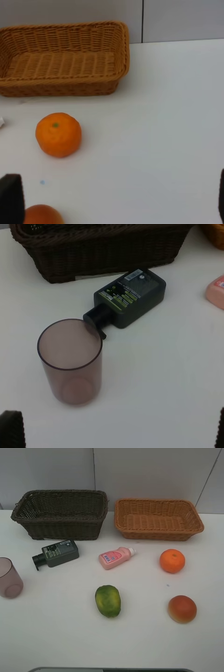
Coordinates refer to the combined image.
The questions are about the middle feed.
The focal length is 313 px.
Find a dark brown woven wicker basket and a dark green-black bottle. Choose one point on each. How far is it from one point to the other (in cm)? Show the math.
Dark brown woven wicker basket: pixel (109, 253), depth ≈ 50.2 cm
Dark green-black bottle: pixel (130, 296), depth ≈ 45.9 cm
Difference across the image ≈ 8.1 cm
Depth difference = 50.2 - 45.9 = 4.3 cm
Distance = √(difference across the image² + depth difference²) = √(8.1² + 4.3²) = 9.2 cm
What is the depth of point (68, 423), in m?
0.38
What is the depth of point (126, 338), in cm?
46.3
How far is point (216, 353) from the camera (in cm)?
44.6
